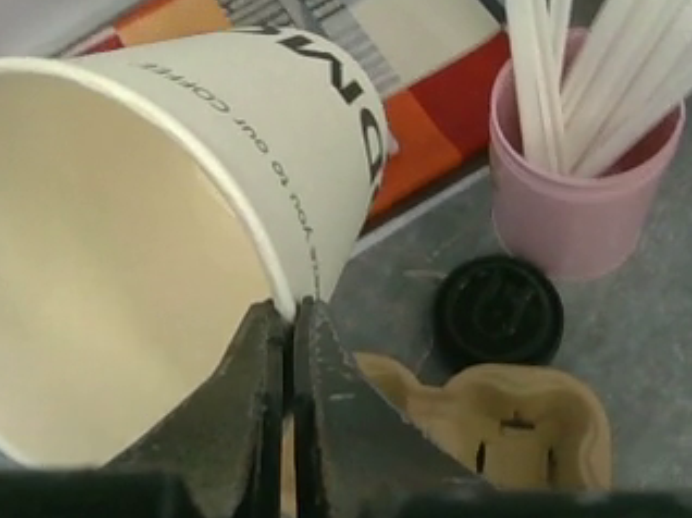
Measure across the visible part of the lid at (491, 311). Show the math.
Real size ≈ 8.8 cm
Edges: (432, 317), (562, 304)
Apparent size = √((562 - 432)² + (317 - 304)²) = 131 px
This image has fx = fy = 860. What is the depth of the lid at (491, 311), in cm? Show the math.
Depth = focal length × real size / apparent size = 860 × 8.8 / 131 = 57.8 cm
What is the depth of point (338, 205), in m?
0.177
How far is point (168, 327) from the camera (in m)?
0.203
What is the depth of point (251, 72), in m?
0.175
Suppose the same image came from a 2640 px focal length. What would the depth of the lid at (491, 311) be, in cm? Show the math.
Depth = focal length × real size / apparent size = 2640 × 8.8 / 131 = 177.3 cm
